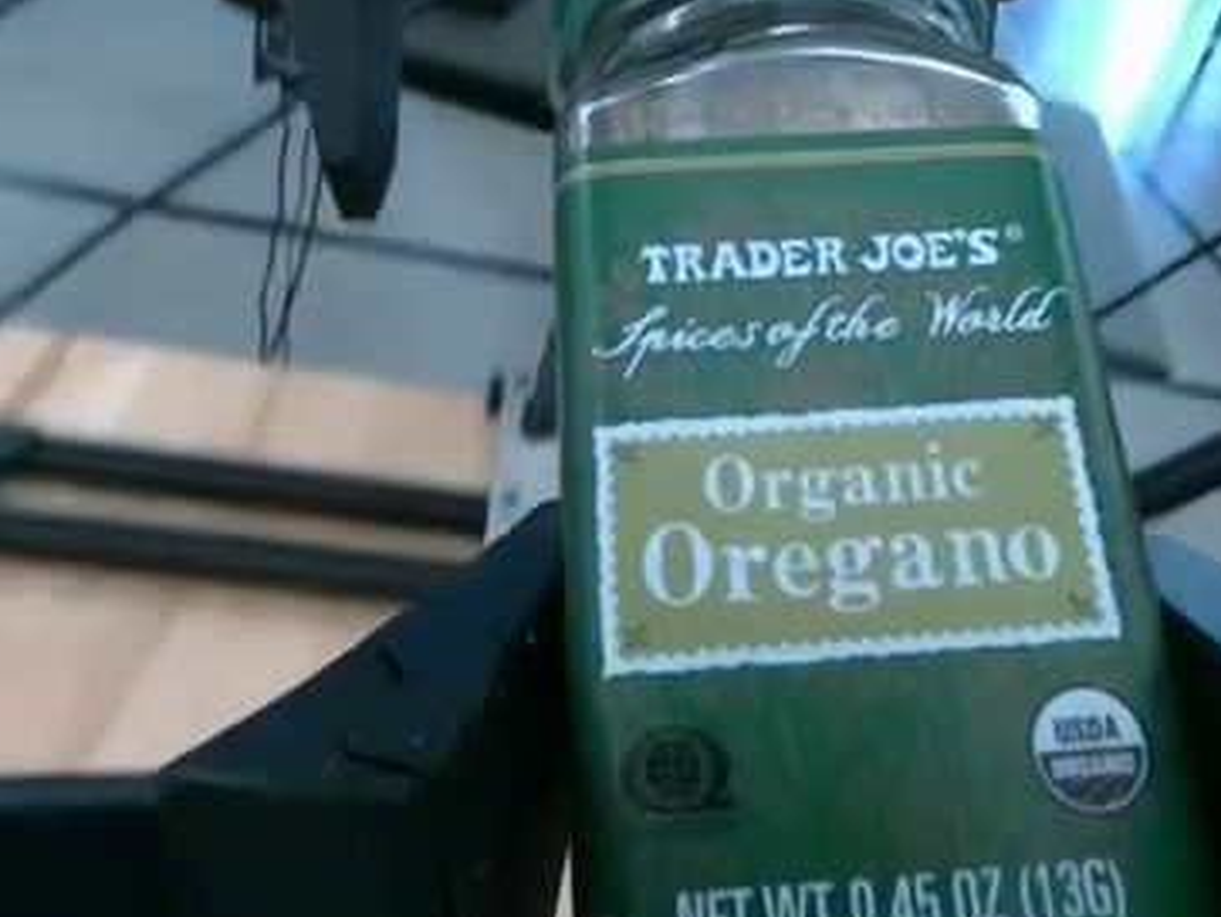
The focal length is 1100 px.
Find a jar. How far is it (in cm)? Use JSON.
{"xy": [877, 722], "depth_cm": 7.4}
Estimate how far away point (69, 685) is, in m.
0.467
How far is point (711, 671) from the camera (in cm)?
7.5
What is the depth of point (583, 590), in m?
0.077
